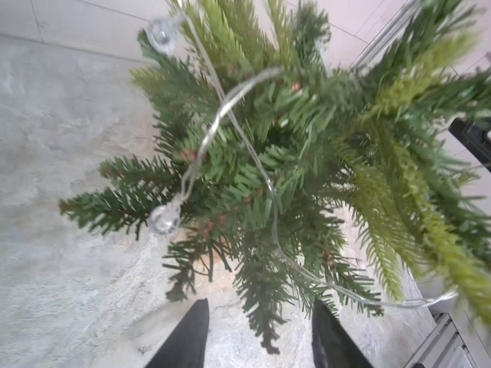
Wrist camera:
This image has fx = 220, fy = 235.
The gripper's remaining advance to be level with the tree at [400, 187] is 4.2 cm.
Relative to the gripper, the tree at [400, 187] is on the right.
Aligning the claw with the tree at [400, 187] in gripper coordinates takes 7.6 cm to the right and 3.3 cm up.
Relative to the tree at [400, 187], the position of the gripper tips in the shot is lower.
